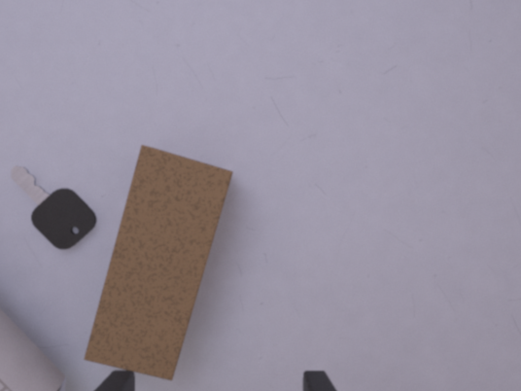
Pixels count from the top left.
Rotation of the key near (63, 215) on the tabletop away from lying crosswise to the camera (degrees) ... 49 deg
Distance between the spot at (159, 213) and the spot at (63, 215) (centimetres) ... 6.5 cm
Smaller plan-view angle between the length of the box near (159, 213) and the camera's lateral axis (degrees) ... 73 deg
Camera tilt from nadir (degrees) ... 7 deg
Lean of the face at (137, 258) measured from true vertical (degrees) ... 90 deg
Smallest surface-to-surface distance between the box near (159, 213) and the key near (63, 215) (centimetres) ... 1.9 cm
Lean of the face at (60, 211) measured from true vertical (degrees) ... 90 deg
